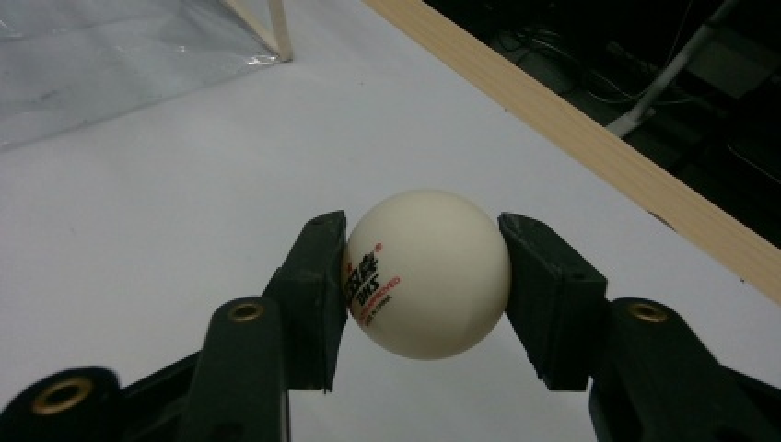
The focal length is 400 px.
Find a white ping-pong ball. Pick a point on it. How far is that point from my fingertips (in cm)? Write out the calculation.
Where the fingertips would meet: at (421, 243), depth ≈ 11.2 cm
White ping-pong ball: at (426, 256), depth ≈ 7.9 cm
Forward = object depth - fingertip depth = 7.9 - 11.2 = -3.3 cm
Right of the fingertips ≈ -0.2 cm
Down from the fingertips ≈ 0.1 cm
Distance = √(forward² + right² + down²) = √((-3.3)² + (-0.2)² + 0.1²) = 3.3 cm
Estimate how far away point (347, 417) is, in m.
0.177
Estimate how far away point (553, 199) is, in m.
0.278
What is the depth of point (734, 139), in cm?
80.3
